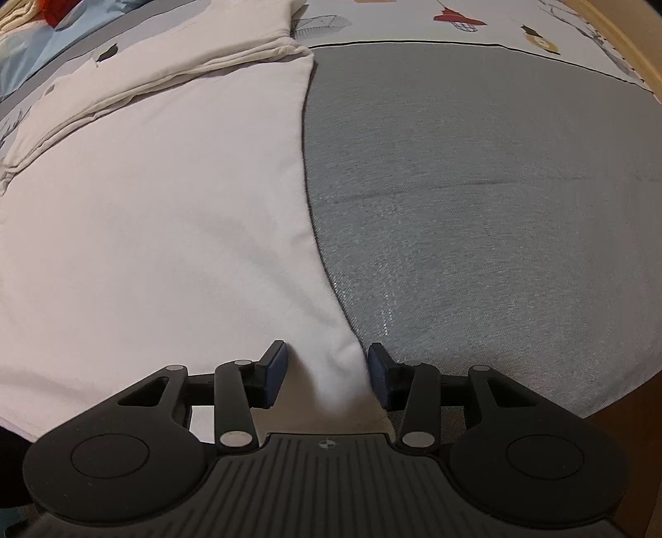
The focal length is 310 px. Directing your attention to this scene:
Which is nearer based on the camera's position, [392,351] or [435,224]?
[392,351]

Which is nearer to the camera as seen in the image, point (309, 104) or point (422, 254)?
point (422, 254)

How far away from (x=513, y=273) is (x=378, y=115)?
0.159 meters

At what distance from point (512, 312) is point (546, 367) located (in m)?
0.045

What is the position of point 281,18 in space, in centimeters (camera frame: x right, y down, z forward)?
(-5.3, -29.5, 25.8)

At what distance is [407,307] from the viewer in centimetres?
17.3

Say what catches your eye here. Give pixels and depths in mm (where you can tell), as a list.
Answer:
- patterned sheet [475, 20]
- grey mat [496, 198]: 193 mm

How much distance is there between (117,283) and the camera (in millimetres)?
193

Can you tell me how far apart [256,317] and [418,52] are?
30.5cm

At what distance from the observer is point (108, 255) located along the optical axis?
0.201 metres

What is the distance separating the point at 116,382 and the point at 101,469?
17.2cm

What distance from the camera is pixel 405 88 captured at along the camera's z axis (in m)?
0.234

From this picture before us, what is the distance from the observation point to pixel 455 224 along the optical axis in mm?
188

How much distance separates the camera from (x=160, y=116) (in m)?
0.244

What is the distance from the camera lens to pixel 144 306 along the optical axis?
0.610ft

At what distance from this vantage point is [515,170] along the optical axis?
0.659ft

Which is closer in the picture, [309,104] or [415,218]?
[415,218]

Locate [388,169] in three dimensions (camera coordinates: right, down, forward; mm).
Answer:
(42, -76, 205)
